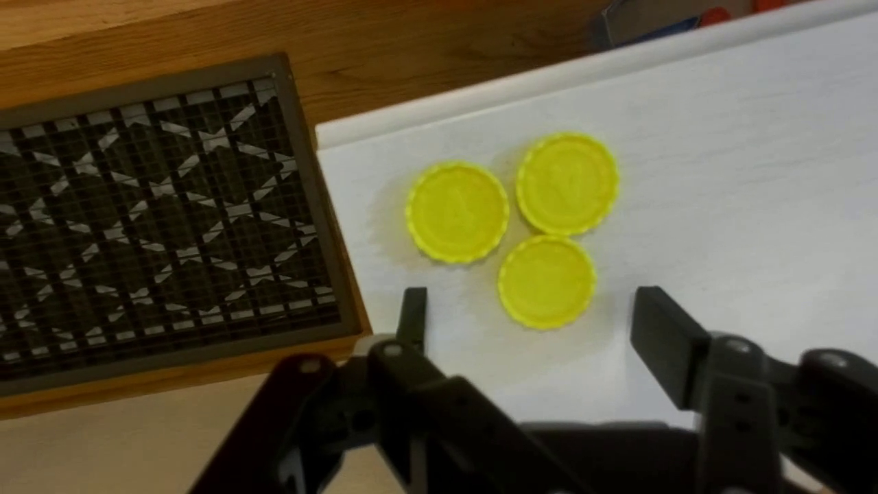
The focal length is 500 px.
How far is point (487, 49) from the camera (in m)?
0.727
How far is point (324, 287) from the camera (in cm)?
87.7
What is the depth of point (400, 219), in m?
0.161
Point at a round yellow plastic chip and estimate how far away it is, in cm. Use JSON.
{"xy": [458, 201], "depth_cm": 15.5}
